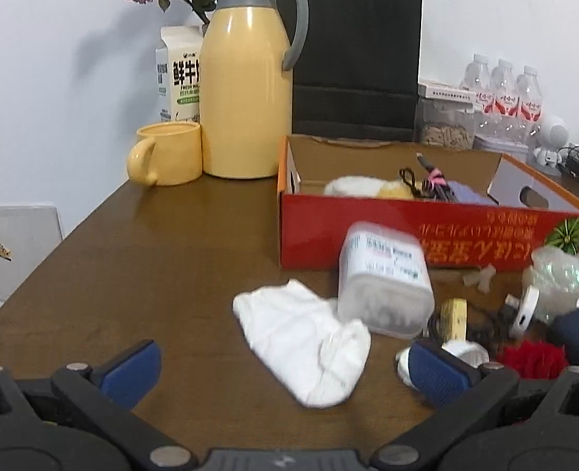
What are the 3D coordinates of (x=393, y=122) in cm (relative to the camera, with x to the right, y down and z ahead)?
(18.4, -20.0, 65.3)

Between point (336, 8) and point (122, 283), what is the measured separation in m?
0.554

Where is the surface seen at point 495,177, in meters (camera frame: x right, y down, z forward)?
(0.308, -0.088, 0.520)

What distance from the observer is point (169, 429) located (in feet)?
0.614

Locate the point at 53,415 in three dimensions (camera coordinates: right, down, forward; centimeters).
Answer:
(-6.1, 4.6, 7.9)

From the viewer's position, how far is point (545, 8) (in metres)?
0.619

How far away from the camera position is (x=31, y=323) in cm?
25.6

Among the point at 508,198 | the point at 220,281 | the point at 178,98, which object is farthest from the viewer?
the point at 178,98

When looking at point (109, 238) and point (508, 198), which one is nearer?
point (109, 238)

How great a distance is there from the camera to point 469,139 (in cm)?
64.1

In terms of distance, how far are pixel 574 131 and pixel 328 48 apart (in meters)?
0.643

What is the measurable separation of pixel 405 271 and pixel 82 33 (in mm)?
832

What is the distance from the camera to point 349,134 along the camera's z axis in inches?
26.26

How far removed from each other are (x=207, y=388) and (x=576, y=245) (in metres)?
0.372

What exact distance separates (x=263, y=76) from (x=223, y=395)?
1.389 feet

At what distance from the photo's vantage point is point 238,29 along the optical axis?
474mm

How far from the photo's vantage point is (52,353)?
0.754 ft

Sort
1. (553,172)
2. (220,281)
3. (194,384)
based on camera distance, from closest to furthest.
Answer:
(194,384) → (220,281) → (553,172)

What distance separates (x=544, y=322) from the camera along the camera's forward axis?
25.5 centimetres

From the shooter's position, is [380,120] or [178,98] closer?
[178,98]

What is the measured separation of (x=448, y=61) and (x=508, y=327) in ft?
2.075

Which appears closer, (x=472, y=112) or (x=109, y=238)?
(x=109, y=238)

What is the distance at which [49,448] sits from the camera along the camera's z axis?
5.2cm
